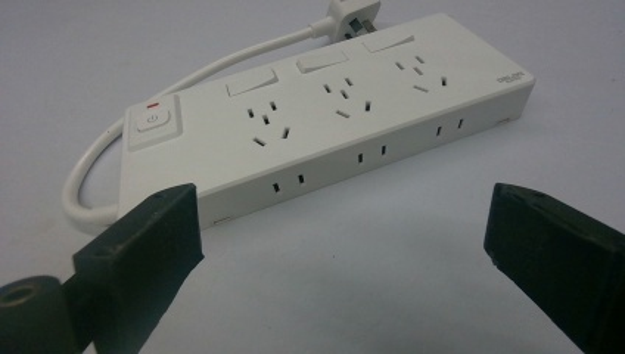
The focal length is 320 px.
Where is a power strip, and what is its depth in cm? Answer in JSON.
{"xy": [271, 132], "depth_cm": 16.1}
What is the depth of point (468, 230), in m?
0.141
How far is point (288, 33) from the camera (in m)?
0.270
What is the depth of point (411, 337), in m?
0.118
